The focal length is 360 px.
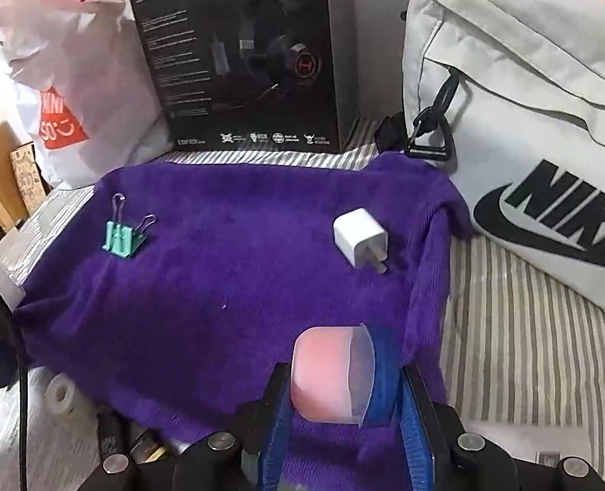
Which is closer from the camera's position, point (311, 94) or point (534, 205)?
point (534, 205)

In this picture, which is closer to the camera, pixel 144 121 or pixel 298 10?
pixel 298 10

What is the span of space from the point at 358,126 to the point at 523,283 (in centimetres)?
26.4

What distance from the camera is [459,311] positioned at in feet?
0.69

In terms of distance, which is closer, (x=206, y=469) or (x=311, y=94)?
(x=206, y=469)

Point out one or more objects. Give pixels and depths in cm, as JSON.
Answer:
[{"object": "teal binder clip", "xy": [124, 237], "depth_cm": 28.8}, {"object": "white charger plug", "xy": [361, 241], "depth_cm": 22.3}, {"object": "Nike bag", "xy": [599, 180], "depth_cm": 14.3}, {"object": "small white roll", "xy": [62, 392], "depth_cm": 17.9}]

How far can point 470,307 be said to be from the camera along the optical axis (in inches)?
8.26

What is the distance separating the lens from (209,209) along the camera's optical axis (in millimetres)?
311

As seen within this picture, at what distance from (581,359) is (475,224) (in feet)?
0.40

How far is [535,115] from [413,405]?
18.2 centimetres

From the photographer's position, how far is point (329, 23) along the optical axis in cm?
26.1

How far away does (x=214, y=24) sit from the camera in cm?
28.5

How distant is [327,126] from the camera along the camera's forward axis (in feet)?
1.11

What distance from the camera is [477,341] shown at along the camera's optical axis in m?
0.19

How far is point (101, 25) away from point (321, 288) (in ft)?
1.24

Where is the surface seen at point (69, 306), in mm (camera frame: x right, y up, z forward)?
(-208, -46, 262)

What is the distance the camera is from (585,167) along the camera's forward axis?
5.83 inches

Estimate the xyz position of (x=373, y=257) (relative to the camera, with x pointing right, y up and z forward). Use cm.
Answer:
(4.6, -0.7, 22.7)
